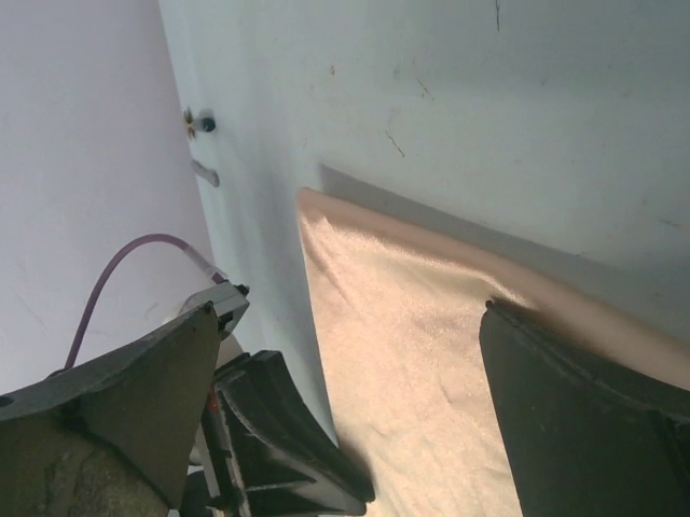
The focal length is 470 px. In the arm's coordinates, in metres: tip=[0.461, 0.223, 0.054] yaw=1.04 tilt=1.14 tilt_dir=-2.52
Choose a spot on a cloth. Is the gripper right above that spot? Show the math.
Cloth: at (402, 282)
Going straight down, the gripper lands at: (439, 284)
Error right in the picture ≈ -0.021 m
Error up in the picture ≈ -0.011 m
Picture right, in the arm's axes = (cos(yaw), sin(yaw)) = (cos(1.04), sin(1.04)) = (0.506, 0.862)
Picture up, in the arm's axes = (-sin(yaw), cos(yaw)) = (-0.862, 0.506)
Move = error right × picture right + error up × picture up = -0.021 × (0.506, 0.862) + (-0.011) × (-0.862, 0.506) = (-0.001, -0.024) m
Goal = tip + move = (0.461, 0.223) + (-0.001, -0.024) = (0.460, 0.199) m
Length of the move = √((-0.001)² + (-0.024)²) = 0.024 m
Lined up (within 0.02 m)? 0.024 ≥ 0.02, so no
